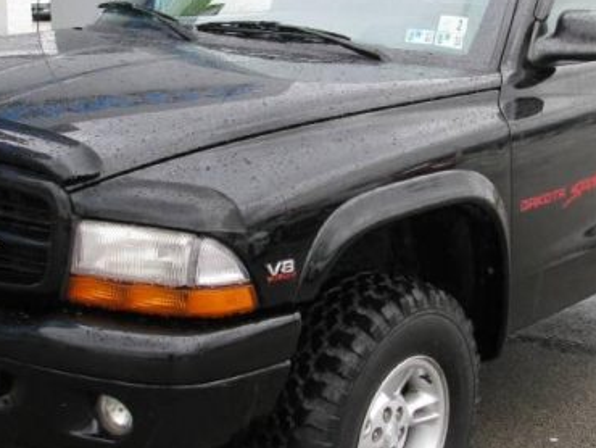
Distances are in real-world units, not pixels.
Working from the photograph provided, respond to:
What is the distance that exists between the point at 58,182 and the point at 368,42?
1496 millimetres

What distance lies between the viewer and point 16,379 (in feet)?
9.90

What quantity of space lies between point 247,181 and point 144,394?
1.86 feet

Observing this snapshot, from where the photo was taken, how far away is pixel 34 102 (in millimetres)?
3262

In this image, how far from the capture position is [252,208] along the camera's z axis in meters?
3.01

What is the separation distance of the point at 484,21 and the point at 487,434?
5.15 ft

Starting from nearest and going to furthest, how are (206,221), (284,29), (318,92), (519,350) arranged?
(206,221), (318,92), (284,29), (519,350)

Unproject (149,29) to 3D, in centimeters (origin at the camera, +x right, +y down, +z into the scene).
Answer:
(-53, -69, 445)

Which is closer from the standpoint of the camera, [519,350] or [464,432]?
[464,432]

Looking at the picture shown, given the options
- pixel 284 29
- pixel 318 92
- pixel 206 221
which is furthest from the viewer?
pixel 284 29

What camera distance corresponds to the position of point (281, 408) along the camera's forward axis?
3241 mm

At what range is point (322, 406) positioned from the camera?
10.5ft

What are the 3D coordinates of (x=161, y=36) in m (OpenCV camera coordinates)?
(-0.47, -0.65, 4.32)

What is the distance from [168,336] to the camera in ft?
9.63

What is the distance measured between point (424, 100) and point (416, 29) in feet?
1.75

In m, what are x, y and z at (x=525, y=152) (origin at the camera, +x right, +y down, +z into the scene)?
(0.73, -0.23, 3.97)

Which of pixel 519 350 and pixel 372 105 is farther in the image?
pixel 519 350

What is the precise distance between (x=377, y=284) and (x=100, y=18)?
6.01 ft

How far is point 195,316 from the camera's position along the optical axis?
9.76ft

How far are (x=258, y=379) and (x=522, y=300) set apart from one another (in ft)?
4.35

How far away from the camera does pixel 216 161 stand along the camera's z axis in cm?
308

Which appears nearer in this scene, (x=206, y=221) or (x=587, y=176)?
(x=206, y=221)

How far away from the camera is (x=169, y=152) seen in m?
3.06
